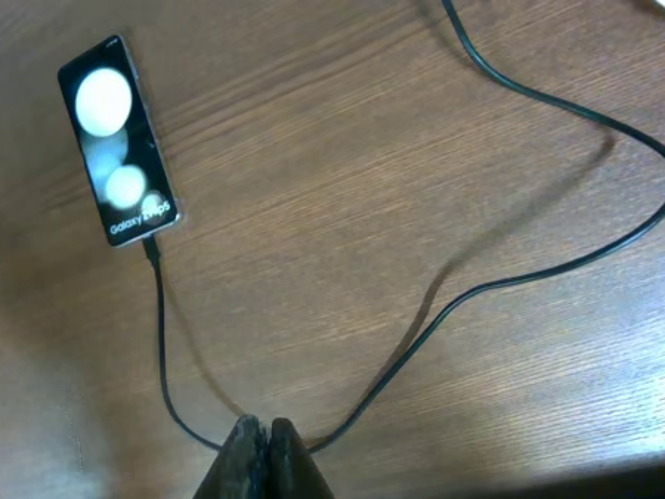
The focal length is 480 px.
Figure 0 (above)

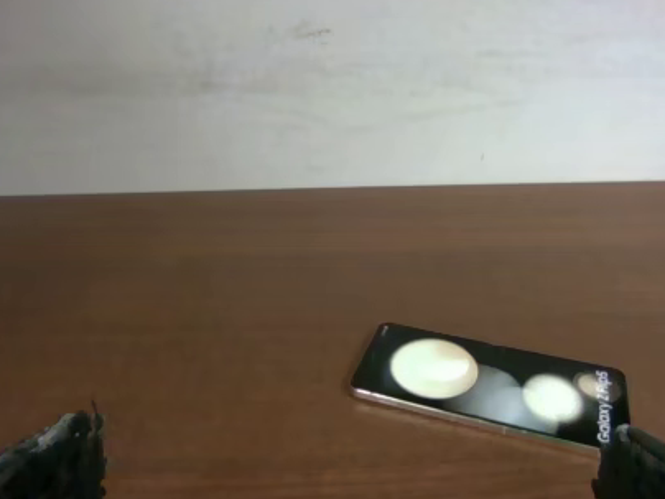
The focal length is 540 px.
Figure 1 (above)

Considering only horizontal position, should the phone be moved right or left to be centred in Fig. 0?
Right.
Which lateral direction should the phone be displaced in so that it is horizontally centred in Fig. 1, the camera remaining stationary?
Left.
